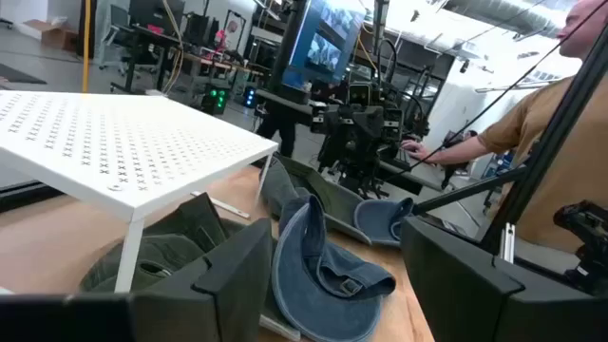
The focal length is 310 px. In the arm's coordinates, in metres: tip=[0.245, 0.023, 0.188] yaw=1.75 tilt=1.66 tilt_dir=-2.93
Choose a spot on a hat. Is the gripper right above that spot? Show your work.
Hat: pixel (330, 286)
Going straight down, the gripper lands: below the image
Error right in the image ≈ 0.082 m
Error up in the image ≈ 0.242 m
Image right, in the arm's axes = (cos(yaw), sin(yaw)) = (cos(1.75), sin(1.75)) = (-0.178, 0.984)
Image up, in the arm's axes = (-sin(yaw), cos(yaw)) = (-0.984, -0.178)
Move = error right × image right + error up × image up = 0.082 × (-0.178, 0.984) + 0.242 × (-0.984, -0.178) = (-0.253, 0.038) m
Target = tip + move = (0.245, 0.023) + (-0.253, 0.038) = (-0.008, 0.061) m
Length of the move = √((-0.253)² + 0.038²) = 0.256 m
Lined up (within 0.02 m)? 0.256 ≥ 0.02, so no
